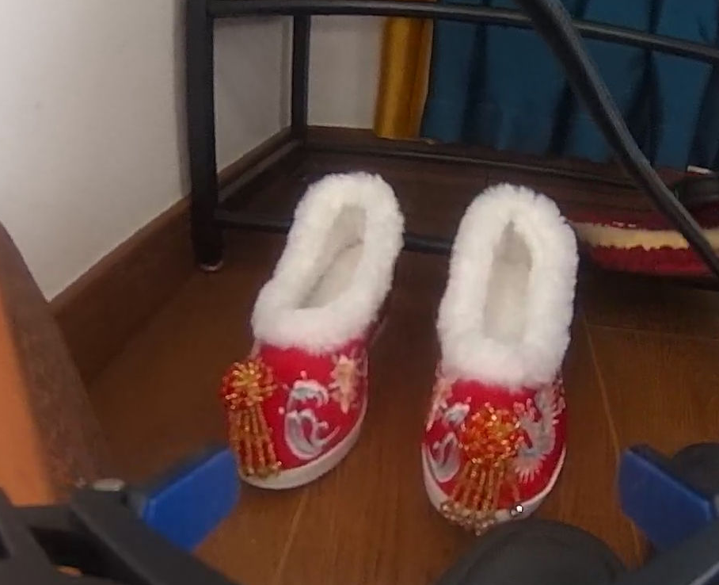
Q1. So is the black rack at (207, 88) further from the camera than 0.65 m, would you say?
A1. No

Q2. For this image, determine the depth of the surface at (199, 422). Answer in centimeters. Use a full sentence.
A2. The camera is separated from the surface at (199, 422) by 37.0 cm.

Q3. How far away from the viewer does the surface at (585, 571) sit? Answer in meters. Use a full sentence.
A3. Measured from the camera, the surface at (585, 571) is 0.242 m away.

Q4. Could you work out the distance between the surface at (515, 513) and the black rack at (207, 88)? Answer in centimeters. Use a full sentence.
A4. The surface at (515, 513) and the black rack at (207, 88) are 42.9 cm apart.

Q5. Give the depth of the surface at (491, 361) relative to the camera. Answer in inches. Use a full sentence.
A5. The z-distance from the camera to the surface at (491, 361) is 12.3 in.

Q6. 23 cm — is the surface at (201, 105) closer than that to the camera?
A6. No

